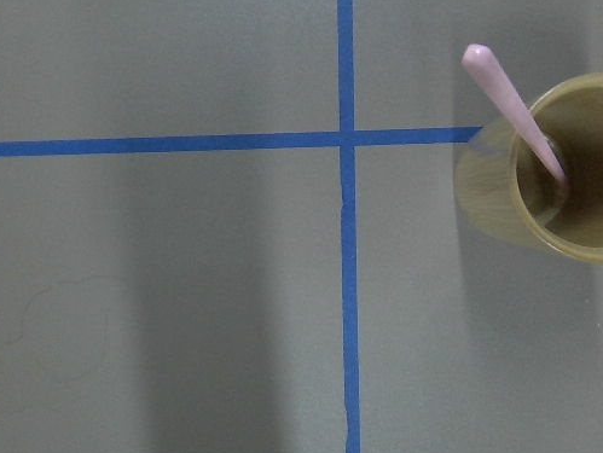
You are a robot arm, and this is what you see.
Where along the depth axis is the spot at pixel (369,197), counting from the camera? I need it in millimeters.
369 mm
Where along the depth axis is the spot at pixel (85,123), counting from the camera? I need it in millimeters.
382 mm
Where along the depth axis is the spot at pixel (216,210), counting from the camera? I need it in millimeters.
378 mm
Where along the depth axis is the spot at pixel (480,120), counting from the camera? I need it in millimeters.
362 mm
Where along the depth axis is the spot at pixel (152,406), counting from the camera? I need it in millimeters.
387 mm
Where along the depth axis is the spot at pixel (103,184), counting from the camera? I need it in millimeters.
383 mm
